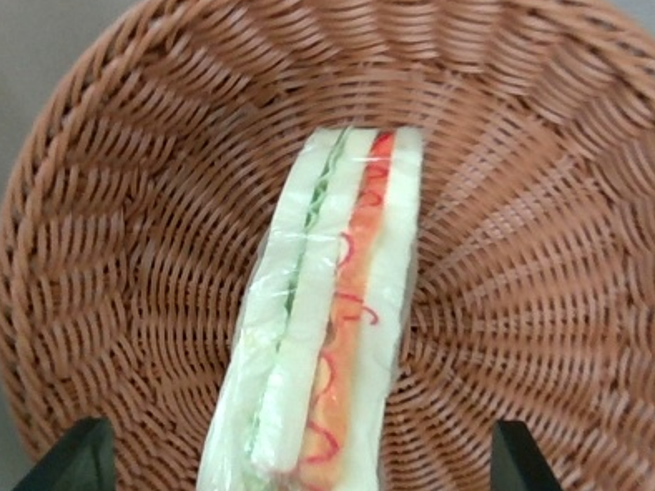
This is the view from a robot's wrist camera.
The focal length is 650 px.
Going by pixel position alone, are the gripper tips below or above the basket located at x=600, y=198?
below
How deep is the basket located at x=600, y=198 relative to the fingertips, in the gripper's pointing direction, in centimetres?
11.0 centimetres
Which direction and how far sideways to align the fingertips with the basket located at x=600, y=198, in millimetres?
right 114 millimetres
